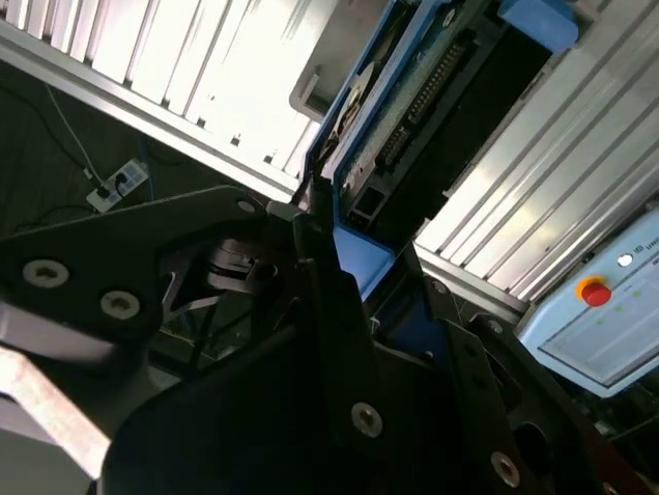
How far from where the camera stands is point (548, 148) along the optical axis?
1.483 ft

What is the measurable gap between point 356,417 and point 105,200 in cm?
152.3

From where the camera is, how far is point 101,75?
40.7cm

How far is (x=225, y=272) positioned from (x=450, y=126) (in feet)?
0.228

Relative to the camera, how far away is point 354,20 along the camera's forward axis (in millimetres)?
378

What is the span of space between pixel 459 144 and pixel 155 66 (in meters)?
0.393

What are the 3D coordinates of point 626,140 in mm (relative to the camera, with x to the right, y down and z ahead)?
(326, -117, 447)

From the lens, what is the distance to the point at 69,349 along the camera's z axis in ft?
0.200

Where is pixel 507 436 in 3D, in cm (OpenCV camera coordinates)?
(3.3, 3.5, 7.5)

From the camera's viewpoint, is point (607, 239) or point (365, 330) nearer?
point (365, 330)

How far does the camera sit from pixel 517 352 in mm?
111

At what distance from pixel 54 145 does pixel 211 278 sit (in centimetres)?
149.2

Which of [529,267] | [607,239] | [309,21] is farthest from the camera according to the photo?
[529,267]

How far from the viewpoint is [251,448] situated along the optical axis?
6.0 centimetres

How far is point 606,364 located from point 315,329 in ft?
2.165

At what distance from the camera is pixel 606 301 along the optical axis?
0.487 metres

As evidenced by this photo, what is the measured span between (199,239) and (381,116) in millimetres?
73

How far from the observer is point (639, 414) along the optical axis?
1.848 m

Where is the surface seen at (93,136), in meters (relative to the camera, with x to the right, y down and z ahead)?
(-0.738, -0.347, 1.271)

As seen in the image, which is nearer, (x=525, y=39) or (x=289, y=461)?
(x=289, y=461)

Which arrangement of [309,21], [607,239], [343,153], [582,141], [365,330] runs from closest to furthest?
1. [365,330]
2. [343,153]
3. [309,21]
4. [582,141]
5. [607,239]

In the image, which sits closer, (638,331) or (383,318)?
(383,318)

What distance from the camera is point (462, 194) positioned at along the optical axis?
48.1 centimetres
